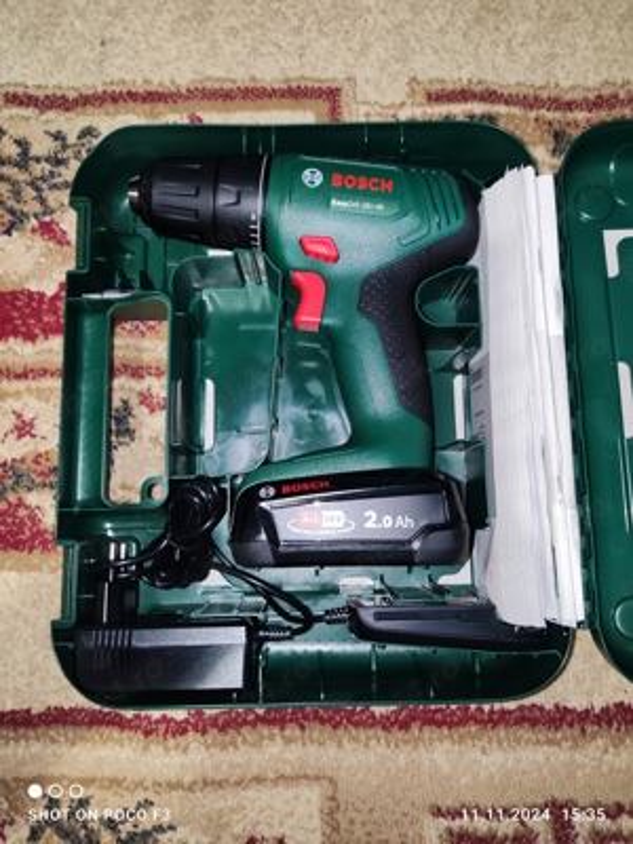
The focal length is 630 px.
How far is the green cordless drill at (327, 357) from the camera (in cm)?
32.9
